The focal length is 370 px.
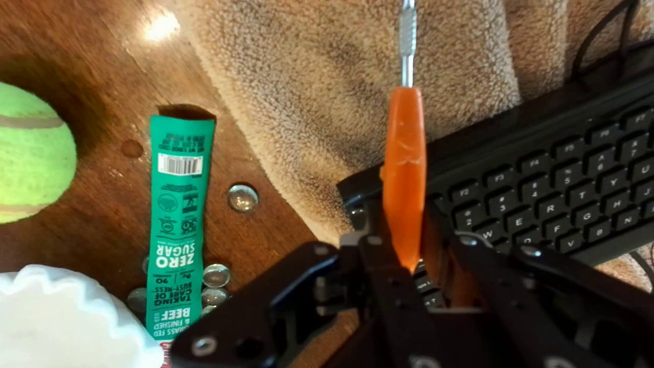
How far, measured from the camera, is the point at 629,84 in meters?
0.181

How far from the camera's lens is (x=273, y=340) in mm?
88

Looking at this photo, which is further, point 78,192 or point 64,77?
point 78,192

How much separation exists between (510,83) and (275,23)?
119 mm

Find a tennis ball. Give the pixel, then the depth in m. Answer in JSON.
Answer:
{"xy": [31, 153], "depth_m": 0.152}

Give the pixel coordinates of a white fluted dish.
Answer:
[66,322]

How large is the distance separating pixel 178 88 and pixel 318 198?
9.4cm

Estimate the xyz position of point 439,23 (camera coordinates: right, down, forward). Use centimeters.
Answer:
(5.0, -7.5, 17.2)

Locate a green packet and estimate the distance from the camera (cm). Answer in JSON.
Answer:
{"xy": [179, 220], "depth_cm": 21.2}

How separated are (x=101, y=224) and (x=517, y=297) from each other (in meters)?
0.229

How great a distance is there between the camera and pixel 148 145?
20.5cm

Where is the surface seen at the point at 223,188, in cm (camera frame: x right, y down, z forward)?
(-6.5, 0.2, 22.6)

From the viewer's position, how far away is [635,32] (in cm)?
19.4

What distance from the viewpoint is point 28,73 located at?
180 millimetres

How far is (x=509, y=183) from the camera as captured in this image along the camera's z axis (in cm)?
19.7

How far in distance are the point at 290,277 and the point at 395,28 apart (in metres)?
0.128

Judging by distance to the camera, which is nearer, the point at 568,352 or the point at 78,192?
the point at 568,352

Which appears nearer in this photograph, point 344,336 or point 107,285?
point 107,285

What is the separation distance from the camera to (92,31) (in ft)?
0.573

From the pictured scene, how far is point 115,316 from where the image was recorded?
8.16 inches
